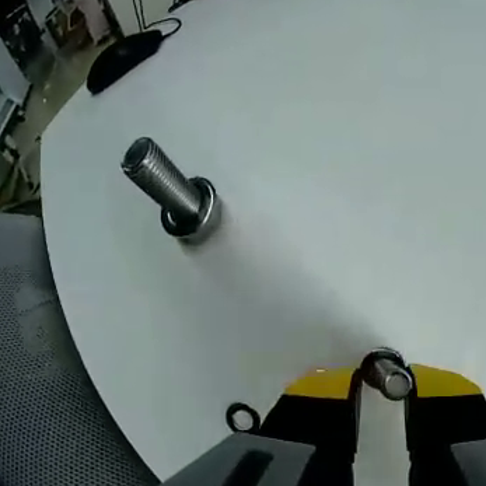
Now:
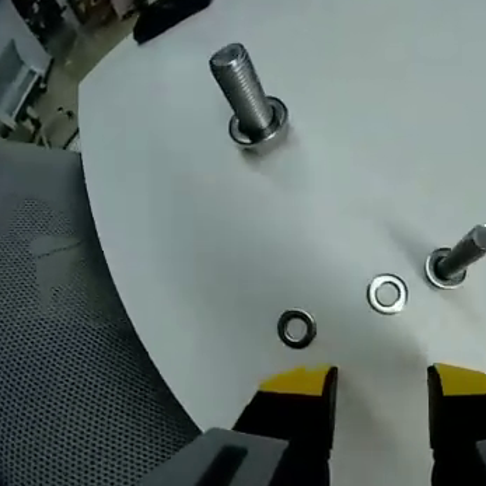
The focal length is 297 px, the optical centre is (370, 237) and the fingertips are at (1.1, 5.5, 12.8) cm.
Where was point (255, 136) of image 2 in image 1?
[190, 224]
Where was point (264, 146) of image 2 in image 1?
[198, 233]
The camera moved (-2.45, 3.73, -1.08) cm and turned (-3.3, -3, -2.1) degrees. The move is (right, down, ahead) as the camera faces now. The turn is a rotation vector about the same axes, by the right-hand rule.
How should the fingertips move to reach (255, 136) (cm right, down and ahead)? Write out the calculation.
Match in image 1: (190, 224)
Lens distortion: too large to triangulate
Depth by eye ≈ 14.9 cm
Right of the camera ≈ -6.3 cm
Down from the camera ≈ -5.6 cm
From the fingertips = (right, down, depth) − fingertips = (-6.3, -5.6, 14.9) − (1.1, 5.5, 12.8) = (-7.4, -11.1, 2.1) cm
Between the fingers? no
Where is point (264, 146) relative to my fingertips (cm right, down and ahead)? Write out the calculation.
Match in image 1: (198, 233)
Lens distortion: too large to triangulate
Depth by eye ≈ 15.3 cm
Right of the camera ≈ -5.9 cm
Down from the camera ≈ -5.1 cm
From the fingertips = (right, down, depth) − fingertips = (-5.9, -5.1, 15.3) − (1.1, 5.5, 12.8) = (-7.0, -10.6, 2.5) cm
Between the fingers? no
